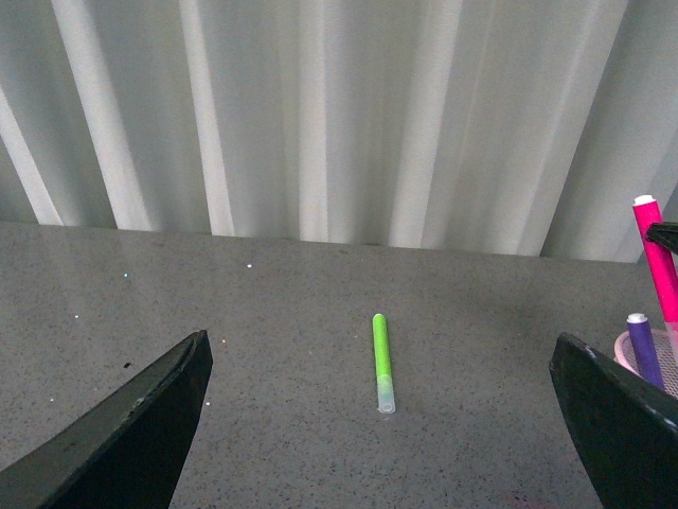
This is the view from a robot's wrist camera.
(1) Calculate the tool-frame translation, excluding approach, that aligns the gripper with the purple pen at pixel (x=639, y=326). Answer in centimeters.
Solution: 24.9 centimeters right, then 15.8 centimeters down
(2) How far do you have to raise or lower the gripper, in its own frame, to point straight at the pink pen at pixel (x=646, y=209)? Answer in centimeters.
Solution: 5.6 centimeters down
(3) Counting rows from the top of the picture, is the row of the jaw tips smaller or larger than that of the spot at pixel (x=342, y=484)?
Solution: smaller
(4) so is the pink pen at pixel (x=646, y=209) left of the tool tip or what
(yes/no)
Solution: no
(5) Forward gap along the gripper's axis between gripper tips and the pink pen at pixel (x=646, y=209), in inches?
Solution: 8.5 inches
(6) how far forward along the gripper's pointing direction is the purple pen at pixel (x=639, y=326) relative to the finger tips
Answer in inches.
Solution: 8.1 inches
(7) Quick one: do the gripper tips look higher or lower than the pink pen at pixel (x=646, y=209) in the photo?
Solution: lower
